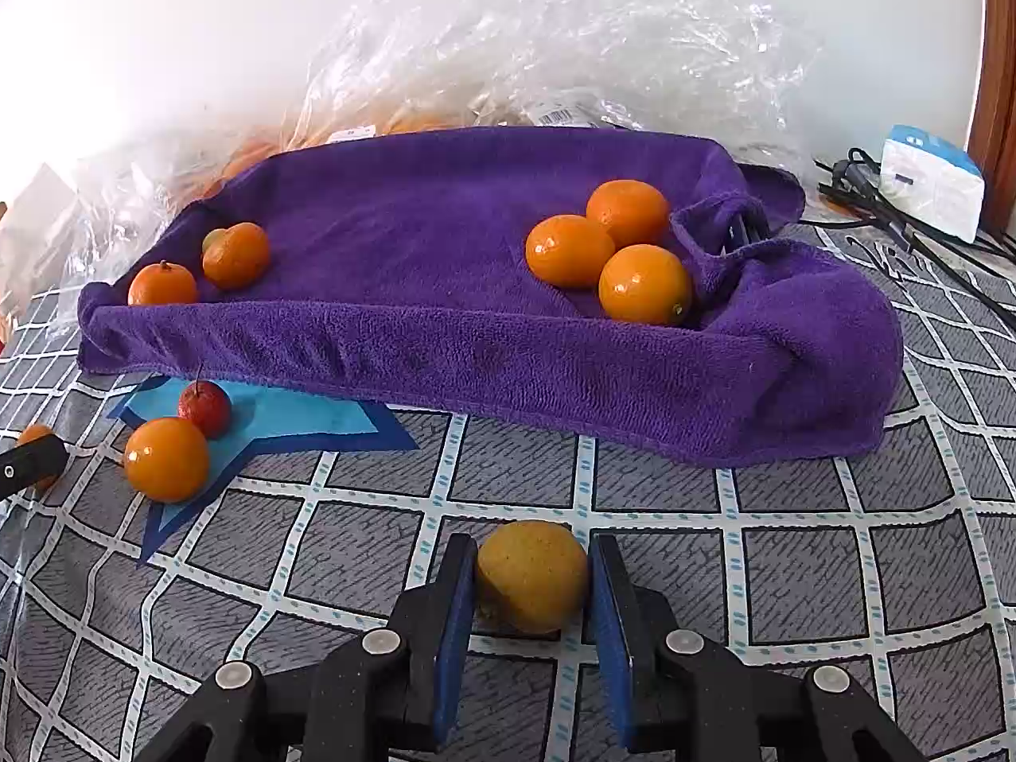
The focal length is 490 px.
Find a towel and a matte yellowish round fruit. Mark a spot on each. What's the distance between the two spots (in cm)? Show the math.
Towel: pixel (396, 290), depth ≈ 20.9 cm
Matte yellowish round fruit: pixel (533, 570), depth ≈ 10.5 cm
Offset across the image ≈ 11.1 cm
Depth offset = 20.9 - 10.5 = 10.4 cm
Straight-line distance = √(offset across the image² + depth offset²) = √(11.1² + 10.4²) = 15.2 cm
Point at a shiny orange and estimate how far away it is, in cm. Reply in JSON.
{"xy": [644, 283], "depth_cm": 16.2}
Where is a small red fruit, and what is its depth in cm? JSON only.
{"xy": [206, 405], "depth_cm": 15.8}
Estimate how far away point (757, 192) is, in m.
0.243
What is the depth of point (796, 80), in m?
0.274
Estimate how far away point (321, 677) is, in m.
0.065
